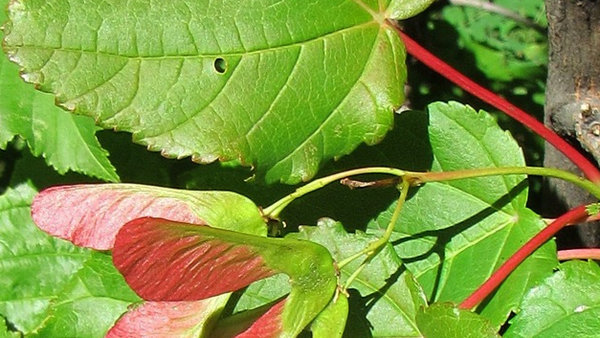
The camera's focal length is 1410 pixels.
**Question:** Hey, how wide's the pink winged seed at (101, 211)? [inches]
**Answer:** 0.3 inches

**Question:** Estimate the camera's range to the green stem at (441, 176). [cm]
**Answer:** 17.0 centimeters

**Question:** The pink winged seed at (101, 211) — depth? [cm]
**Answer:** 16.1 centimeters

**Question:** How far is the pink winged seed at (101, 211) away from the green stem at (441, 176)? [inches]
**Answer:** 1.6 inches

